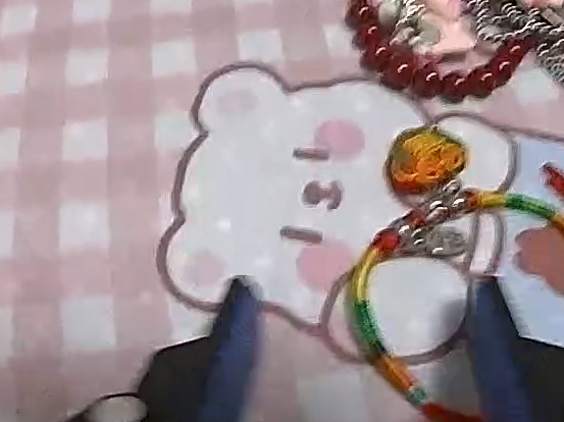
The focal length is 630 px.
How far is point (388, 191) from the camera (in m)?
0.147
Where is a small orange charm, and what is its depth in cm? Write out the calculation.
Position in the image: (425, 161)
Endpoints: (386, 161), (467, 161)
Apparent size = 467 - 386 = 81 px
Physical size ≈ 1.9 cm
Depth = focal length * physical size / apparent size = 630 * 1.9 / 81 = 14.8 cm
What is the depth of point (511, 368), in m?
0.090
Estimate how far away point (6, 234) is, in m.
0.127
